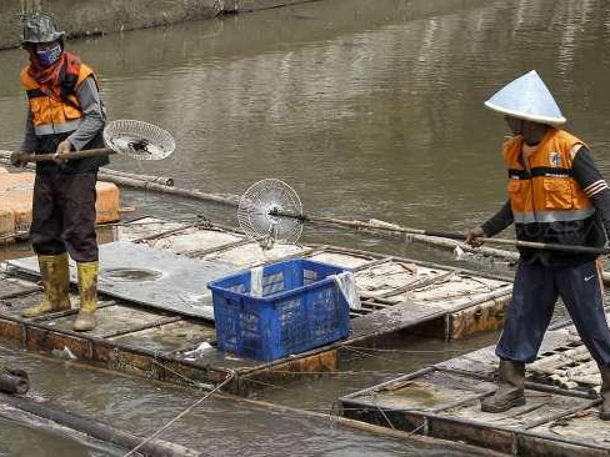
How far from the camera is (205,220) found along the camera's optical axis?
53.5 feet

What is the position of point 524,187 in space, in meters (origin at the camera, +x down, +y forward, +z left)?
(-0.19, 10.06, -1.01)

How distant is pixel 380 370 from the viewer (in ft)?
39.5

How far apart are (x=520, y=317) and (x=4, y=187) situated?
7.65 metres

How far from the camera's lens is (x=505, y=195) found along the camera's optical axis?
17.8 metres

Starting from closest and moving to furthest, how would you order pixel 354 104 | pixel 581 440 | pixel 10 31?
pixel 581 440 → pixel 354 104 → pixel 10 31

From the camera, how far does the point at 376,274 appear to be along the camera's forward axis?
46.0 ft

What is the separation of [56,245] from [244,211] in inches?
46.6

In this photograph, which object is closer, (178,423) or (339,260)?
(178,423)

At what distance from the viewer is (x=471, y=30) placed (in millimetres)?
32776

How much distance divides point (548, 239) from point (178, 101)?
50.0 feet

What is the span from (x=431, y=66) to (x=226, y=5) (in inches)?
360

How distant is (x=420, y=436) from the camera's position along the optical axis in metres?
10.3

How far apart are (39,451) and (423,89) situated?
15527 mm

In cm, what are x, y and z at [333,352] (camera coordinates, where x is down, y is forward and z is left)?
(68, 1192, -15)

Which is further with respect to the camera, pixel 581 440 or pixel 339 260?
pixel 339 260

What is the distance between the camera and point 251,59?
29582 millimetres

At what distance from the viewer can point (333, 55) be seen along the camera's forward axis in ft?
97.1

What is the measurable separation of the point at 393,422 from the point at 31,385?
2.37m

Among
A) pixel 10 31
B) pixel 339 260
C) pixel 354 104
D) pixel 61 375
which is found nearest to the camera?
pixel 61 375

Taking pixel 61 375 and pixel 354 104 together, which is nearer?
pixel 61 375

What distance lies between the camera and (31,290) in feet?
45.2

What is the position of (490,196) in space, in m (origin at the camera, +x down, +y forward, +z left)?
(-0.26, 17.80, -1.51)
